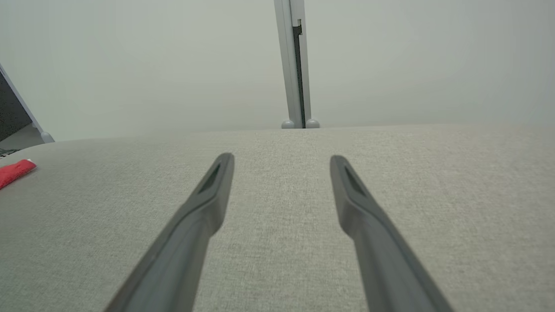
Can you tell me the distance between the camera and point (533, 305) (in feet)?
0.473

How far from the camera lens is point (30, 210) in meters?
0.301

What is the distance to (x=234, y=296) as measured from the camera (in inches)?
7.03

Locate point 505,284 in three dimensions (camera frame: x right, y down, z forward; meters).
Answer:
(0.157, 0.089, 0.157)

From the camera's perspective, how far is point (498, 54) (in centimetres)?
49.7

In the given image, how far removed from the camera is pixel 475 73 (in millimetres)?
528

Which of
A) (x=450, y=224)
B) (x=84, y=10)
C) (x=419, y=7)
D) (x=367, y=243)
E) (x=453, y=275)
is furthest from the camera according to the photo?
(x=84, y=10)

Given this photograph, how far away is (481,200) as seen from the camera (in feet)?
0.717

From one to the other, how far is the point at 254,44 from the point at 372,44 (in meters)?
0.284

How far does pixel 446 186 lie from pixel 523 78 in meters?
0.516

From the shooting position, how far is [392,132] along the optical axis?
0.354 meters

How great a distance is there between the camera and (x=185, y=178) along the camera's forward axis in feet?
1.012

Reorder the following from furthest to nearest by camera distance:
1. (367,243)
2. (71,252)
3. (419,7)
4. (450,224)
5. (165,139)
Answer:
1. (419,7)
2. (165,139)
3. (71,252)
4. (450,224)
5. (367,243)

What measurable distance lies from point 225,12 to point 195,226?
2.071ft

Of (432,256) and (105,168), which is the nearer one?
(432,256)

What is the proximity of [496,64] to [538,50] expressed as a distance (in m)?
0.083

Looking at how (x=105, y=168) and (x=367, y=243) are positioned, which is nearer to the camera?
(x=367, y=243)

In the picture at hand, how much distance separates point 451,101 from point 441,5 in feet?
0.730

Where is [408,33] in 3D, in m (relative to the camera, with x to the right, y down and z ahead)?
(0.292, -0.273, 0.518)

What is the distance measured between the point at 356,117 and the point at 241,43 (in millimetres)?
360

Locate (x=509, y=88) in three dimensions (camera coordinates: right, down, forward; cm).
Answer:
(54.1, -15.7, 52.9)

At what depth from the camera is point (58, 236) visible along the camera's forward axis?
255 mm

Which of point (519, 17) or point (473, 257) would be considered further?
point (519, 17)
